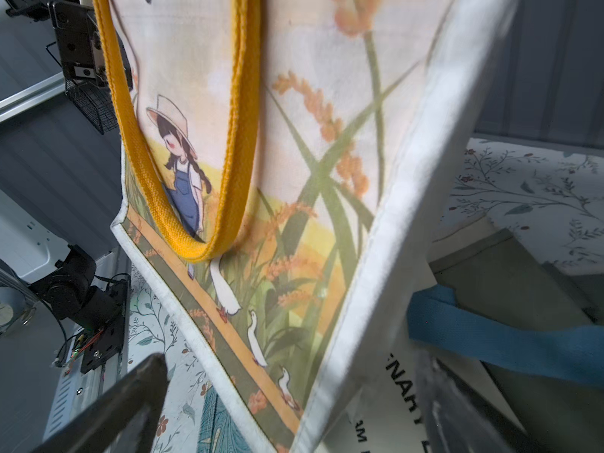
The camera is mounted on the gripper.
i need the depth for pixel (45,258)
Depth: 38.8 centimetres.

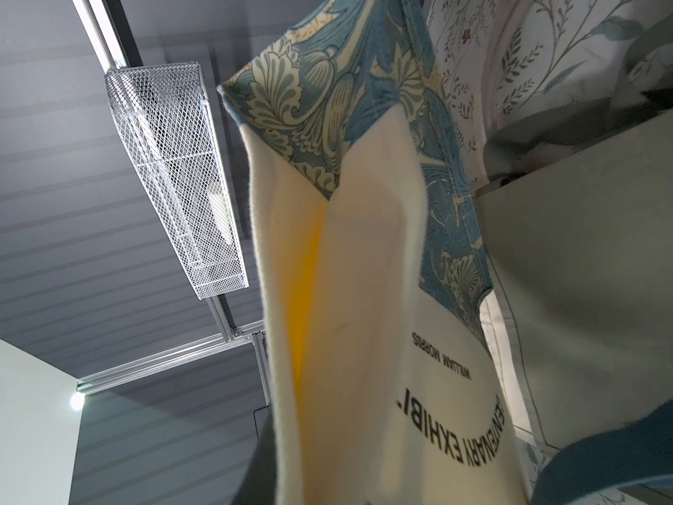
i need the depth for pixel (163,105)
Depth: 32.7 centimetres.

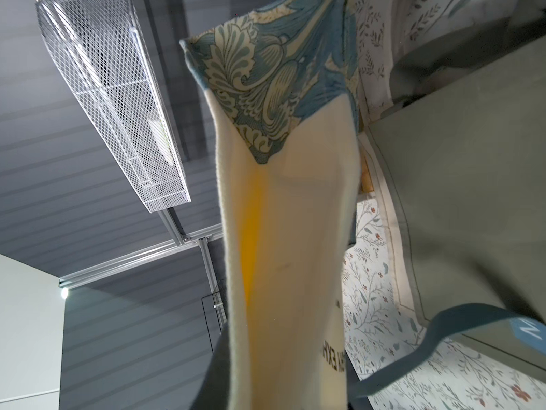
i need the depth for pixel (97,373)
Depth: 73.6 centimetres.

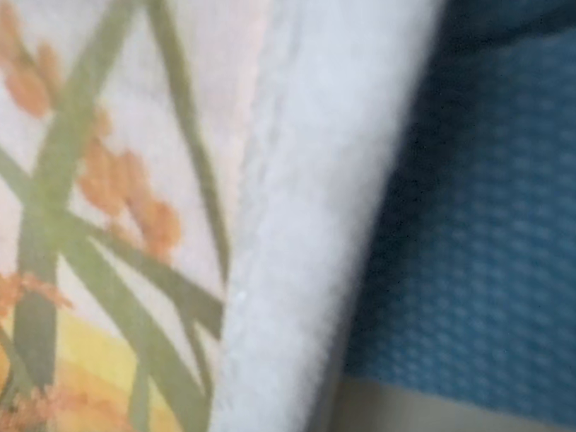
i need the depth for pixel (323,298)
Depth: 7.0 centimetres.

